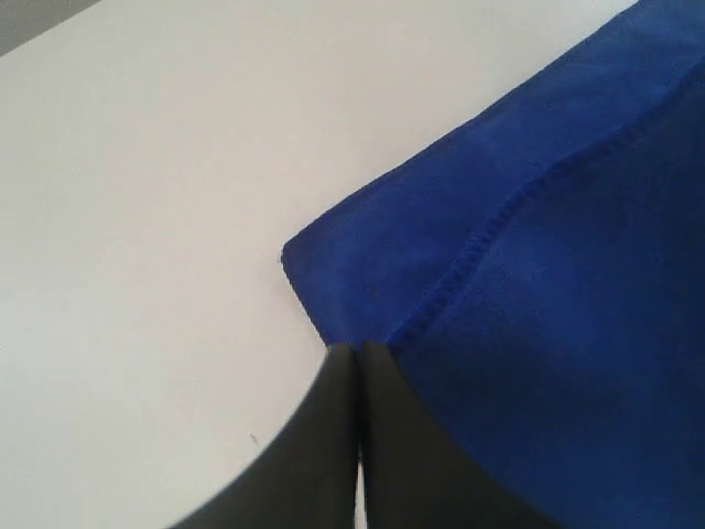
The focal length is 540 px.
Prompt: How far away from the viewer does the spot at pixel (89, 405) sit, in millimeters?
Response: I'd say 300 mm.

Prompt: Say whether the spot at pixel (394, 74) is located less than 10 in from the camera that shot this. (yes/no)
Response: No.

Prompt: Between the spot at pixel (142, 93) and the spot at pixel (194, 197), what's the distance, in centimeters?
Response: Around 10.1 cm.

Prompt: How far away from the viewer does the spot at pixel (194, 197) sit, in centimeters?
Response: 33.8 cm, roughly.

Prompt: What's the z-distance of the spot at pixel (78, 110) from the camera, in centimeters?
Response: It's roughly 38.8 cm from the lens.

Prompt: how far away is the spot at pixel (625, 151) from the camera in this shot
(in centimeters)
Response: The spot at pixel (625, 151) sits about 27.0 cm away.

